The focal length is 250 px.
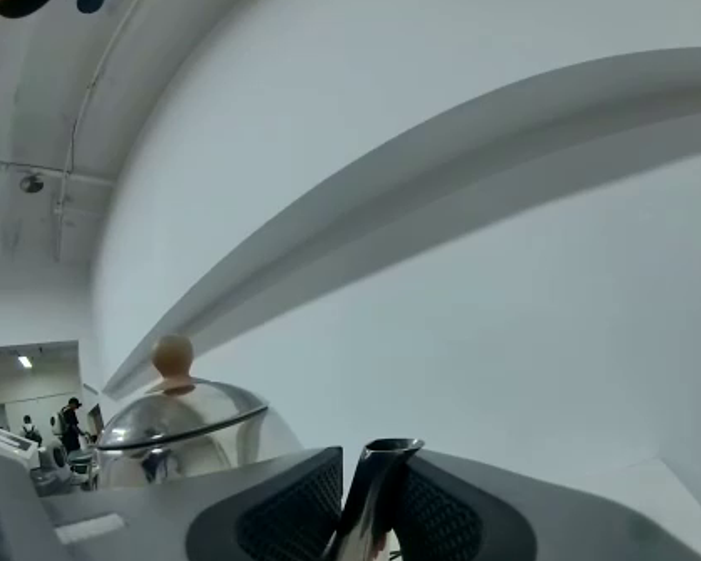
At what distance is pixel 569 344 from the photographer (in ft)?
0.998

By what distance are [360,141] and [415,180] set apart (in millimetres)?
144

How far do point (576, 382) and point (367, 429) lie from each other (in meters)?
0.411

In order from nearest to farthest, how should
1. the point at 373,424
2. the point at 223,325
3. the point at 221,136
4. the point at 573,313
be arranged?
the point at 573,313 → the point at 373,424 → the point at 221,136 → the point at 223,325

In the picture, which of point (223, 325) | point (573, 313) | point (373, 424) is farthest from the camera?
point (223, 325)

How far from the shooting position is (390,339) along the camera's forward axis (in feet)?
1.527

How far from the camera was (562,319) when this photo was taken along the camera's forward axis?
315 mm

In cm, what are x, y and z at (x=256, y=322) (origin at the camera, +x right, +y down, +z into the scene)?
(-25.7, 10.9, 66.9)

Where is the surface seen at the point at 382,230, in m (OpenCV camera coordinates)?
(0.061, -0.099, 0.494)

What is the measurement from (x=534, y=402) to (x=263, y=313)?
64.1 centimetres

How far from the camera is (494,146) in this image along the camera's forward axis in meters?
0.395

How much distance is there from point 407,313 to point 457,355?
0.388 feet

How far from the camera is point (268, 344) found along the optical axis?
641 millimetres

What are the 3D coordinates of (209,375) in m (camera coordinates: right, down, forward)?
(-0.507, 0.321, 0.801)

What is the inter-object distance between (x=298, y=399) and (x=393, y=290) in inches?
14.31

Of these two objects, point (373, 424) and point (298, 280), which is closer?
point (373, 424)

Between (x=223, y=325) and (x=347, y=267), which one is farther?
(x=223, y=325)

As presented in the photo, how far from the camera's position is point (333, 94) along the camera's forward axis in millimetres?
401

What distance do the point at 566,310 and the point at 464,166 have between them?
300 mm

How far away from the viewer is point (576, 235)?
12.42 inches

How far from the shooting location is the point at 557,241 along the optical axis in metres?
0.330

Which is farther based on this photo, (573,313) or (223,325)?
(223,325)

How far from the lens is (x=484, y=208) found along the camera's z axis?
39.8 centimetres
